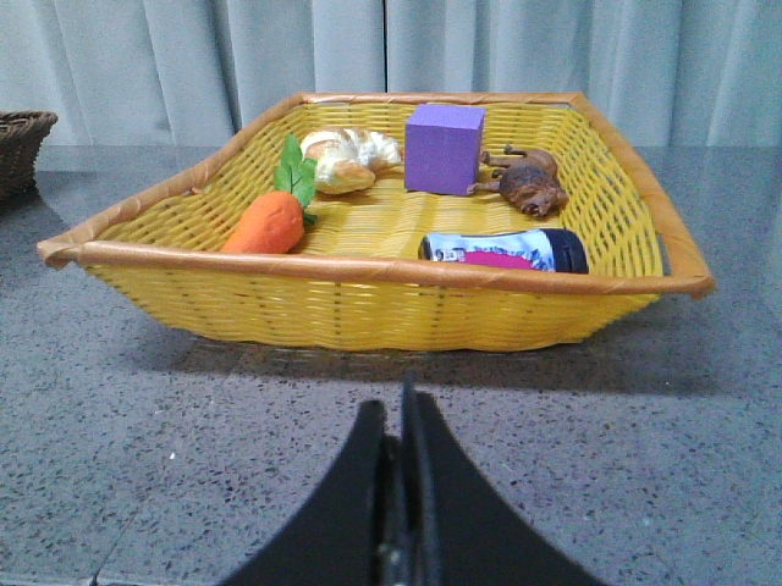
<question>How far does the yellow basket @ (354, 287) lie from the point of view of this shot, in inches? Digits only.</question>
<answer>10</answer>
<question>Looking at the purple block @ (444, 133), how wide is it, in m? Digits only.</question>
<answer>0.06</answer>
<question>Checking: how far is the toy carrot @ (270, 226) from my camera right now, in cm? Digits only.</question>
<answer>38</answer>
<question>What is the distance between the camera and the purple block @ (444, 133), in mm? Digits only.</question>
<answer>487</answer>
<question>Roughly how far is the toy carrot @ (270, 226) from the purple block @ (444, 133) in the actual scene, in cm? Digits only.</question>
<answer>18</answer>
